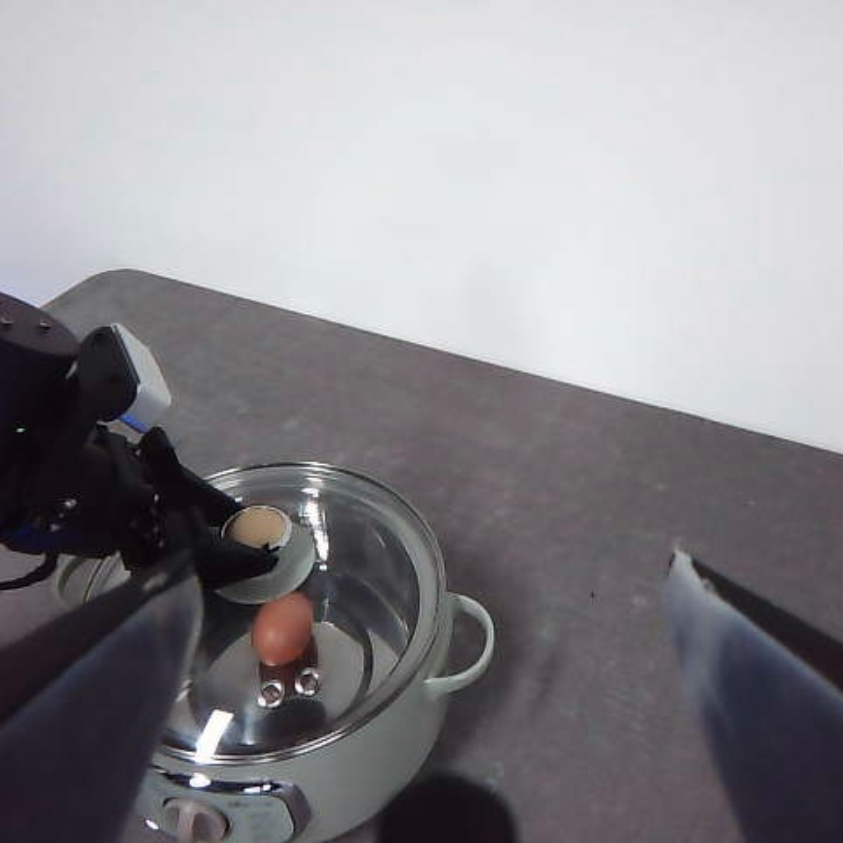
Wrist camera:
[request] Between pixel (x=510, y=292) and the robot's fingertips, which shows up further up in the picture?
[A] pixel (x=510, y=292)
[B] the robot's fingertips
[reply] [A]
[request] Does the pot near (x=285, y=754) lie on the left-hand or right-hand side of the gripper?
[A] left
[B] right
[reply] [A]
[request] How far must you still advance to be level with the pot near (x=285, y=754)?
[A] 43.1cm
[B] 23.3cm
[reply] [B]
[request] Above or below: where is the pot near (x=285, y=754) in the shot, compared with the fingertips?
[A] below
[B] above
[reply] [A]
